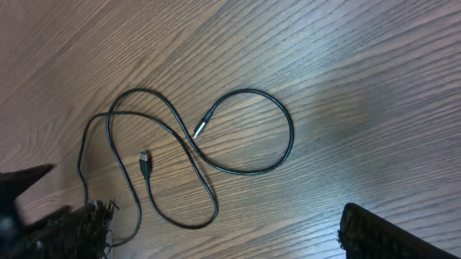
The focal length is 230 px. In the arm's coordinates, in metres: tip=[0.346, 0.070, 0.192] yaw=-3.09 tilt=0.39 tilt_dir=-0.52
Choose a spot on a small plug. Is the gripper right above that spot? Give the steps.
Small plug: pixel (146, 165)
Where the gripper would land: (285, 123)
Error right in the picture ≈ -0.205 m
Error up in the picture ≈ -0.080 m
Picture right, in the arm's axes = (cos(yaw), sin(yaw)) = (cos(-3.09), sin(-3.09)) = (-0.999, -0.052)
Picture up, in the arm's axes = (-sin(yaw), cos(yaw)) = (0.052, -0.999)
Move = error right * picture right + error up * picture up = -0.205 * (-0.999, -0.052) + (-0.080) * (0.052, -0.999) = (0.201, 0.091) m
Target = tip + move = (0.346, 0.070) + (0.201, 0.091) = (0.547, 0.161) m
Length of the move = sqrt(0.201^2 + 0.091^2) = 0.221 m
Lined up (within 0.02 m)? 0.221 >= 0.02, so no
